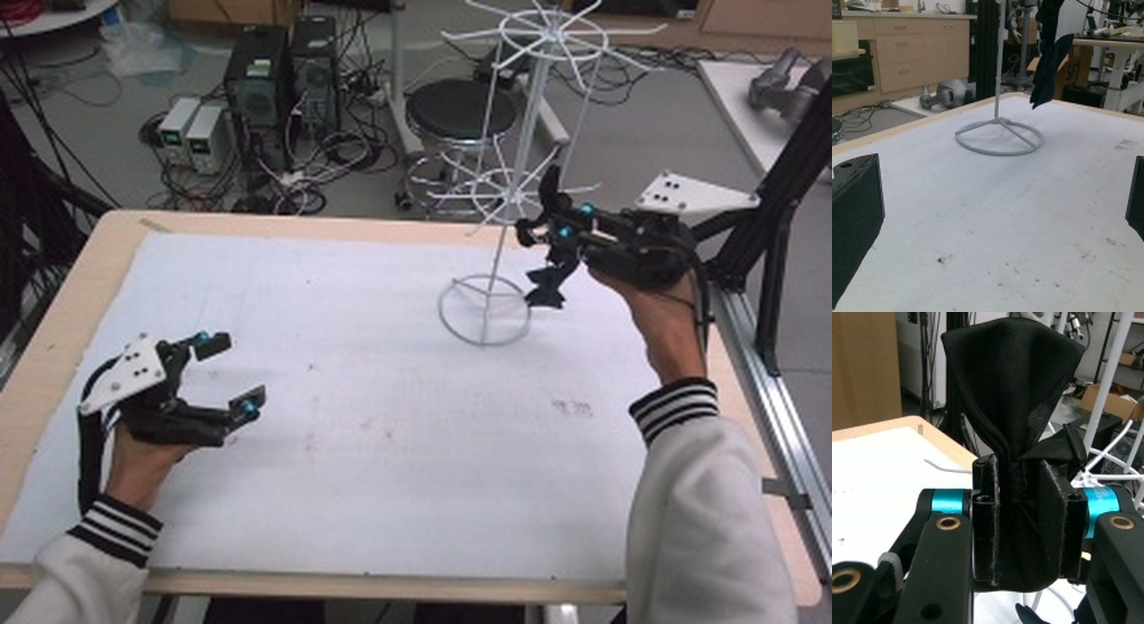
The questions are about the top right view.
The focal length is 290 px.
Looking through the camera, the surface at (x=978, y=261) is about 0.225 meters away.
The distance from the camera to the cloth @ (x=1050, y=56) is 0.422 meters.
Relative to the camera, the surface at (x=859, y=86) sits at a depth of 2.623 meters.
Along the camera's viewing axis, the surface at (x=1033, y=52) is 3.641 meters out.
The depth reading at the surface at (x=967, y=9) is 3.523 meters.
